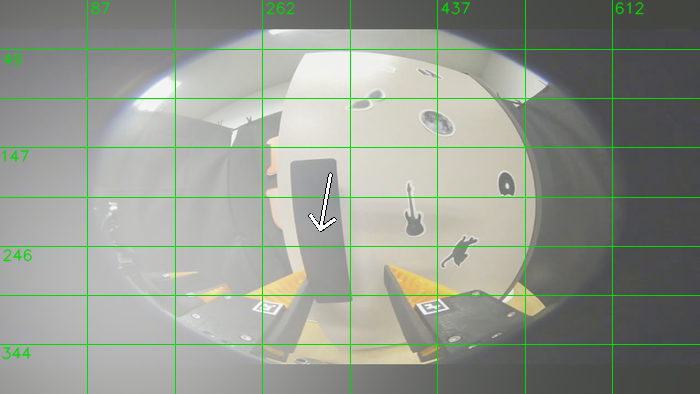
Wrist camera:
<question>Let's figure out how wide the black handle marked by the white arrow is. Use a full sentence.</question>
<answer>The true width of the black handle marked by the white arrow is 32 mm.</answer>
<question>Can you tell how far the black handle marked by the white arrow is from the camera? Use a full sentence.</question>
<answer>The distance from the camera to the black handle marked by the white arrow is 116 mm.</answer>
